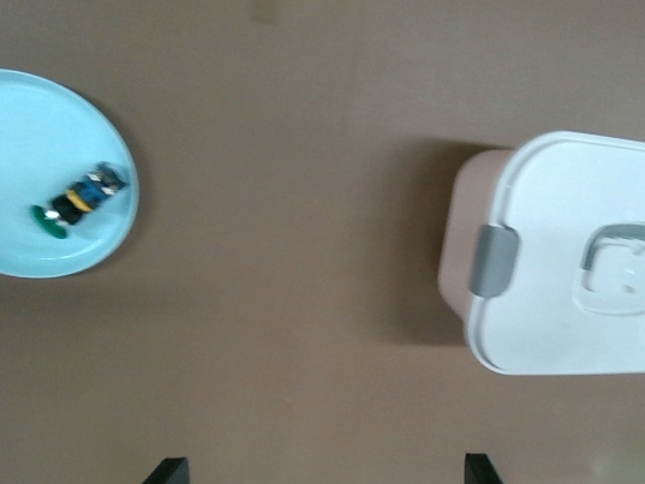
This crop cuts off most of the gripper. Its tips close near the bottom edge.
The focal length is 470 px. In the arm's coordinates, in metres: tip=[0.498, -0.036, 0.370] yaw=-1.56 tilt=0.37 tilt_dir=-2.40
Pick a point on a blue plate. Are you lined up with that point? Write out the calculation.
Blue plate: pixel (39, 137)
Where the gripper would land: (263, 229)
Error right in the picture ≈ -0.194 m
Error up in the picture ≈ 0.103 m
Picture right, in the arm's axes = (cos(yaw), sin(yaw)) = (cos(-1.56), sin(-1.56)) = (0.011, -1.000)
Picture up, in the arm's axes = (-sin(yaw), cos(yaw)) = (1.000, 0.011)
Move = error right × picture right + error up × picture up = -0.194 × (0.011, -1.000) + 0.103 × (1.000, 0.011) = (0.101, 0.195) m
Target = tip + move = (0.498, -0.036) + (0.101, 0.195) = (0.599, 0.159) m
Length of the move = √(0.101² + 0.195²) = 0.220 m
Lined up (within 0.02 m)? 0.220 ≥ 0.02, so no
